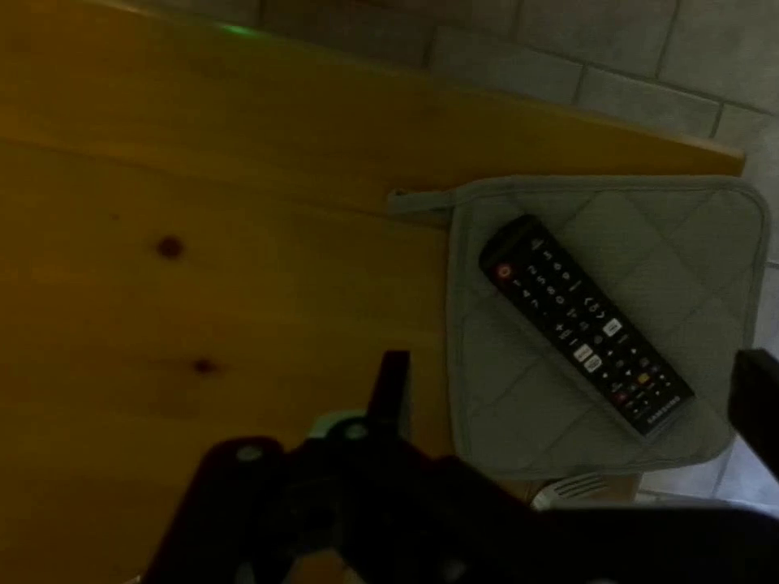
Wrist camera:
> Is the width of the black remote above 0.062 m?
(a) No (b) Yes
(a)
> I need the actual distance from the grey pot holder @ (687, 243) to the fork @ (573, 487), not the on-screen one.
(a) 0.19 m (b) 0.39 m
(a)
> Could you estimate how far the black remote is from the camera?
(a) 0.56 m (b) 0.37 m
(b)
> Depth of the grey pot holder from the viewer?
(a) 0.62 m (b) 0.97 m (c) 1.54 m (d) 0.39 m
(d)
